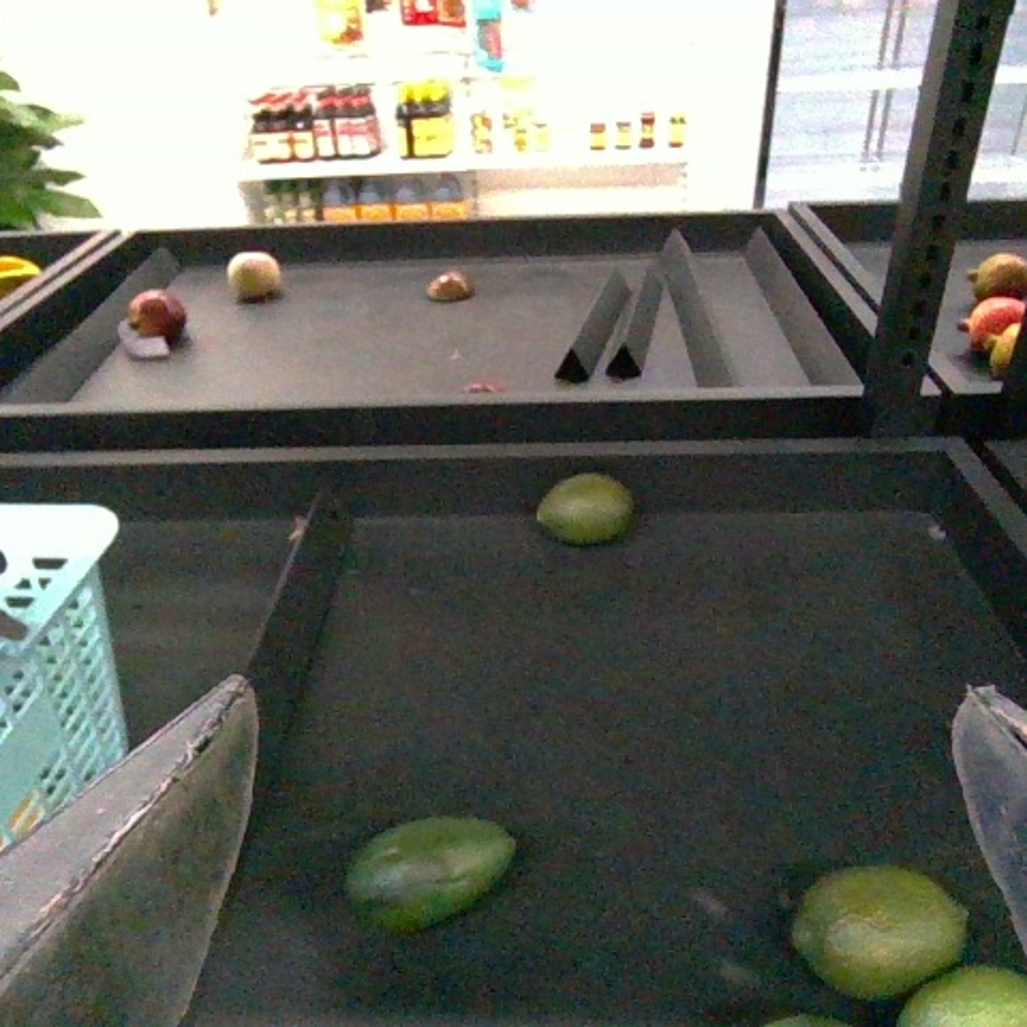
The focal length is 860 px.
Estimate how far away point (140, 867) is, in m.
0.074
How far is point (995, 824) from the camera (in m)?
0.092
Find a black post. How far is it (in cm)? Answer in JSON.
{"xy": [942, 197], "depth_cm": 74.1}
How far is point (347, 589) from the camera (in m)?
0.783
